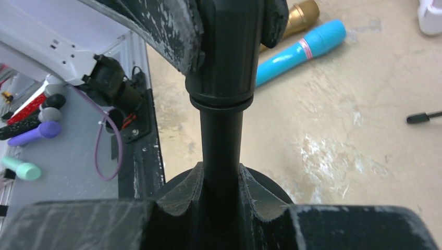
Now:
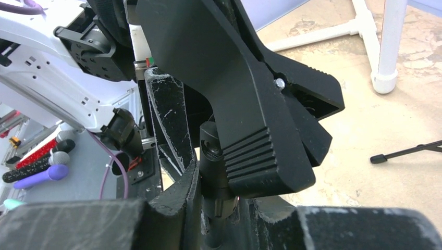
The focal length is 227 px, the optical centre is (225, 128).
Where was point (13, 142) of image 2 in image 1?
[5, 97]
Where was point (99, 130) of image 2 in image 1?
[81, 82]
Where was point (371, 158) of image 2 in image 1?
[409, 118]
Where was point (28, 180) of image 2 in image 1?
[22, 137]
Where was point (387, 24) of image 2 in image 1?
out of view
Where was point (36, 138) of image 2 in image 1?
[28, 93]
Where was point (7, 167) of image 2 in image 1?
[3, 123]
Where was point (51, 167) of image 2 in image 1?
[42, 124]
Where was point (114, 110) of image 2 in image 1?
[96, 57]
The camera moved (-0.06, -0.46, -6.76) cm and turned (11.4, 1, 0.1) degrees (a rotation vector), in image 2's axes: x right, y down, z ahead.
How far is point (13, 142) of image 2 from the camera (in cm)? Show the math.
In image 1: (5, 97)
Lens distortion: small
Without the rotation = (5, 97) rotated by (-11.4, -1, -0.1) degrees = (-1, 143)
Shift in x = -1 - 13 = -14 px
Pixels from centre = -1 - 225 = -226 px
Depth = (focal length * move right - pixels from centre * move ahead) / shift = (227 * (-0.06) - (-226) * (-6.76)) / (-14) = (-13.62 - 1527.76) / (-14) = -1541.38 / (-14) = 110.1 cm
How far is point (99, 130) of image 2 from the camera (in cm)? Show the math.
In image 1: (81, 82)
Lens distortion: small
Without the rotation = (81, 82) rotated by (-11.4, -1, -0.1) degrees = (78, 128)
Shift in x = 78 - 99 = -21 px
Pixels from centre = 78 - 225 = -147 px
Depth = (focal length * move right - pixels from centre * move ahead) / shift = (227 * (-0.06) - (-147) * (-6.76)) / (-21) = (-13.62 - 993.72) / (-21) = -1007.34 / (-21) = 48.0 cm
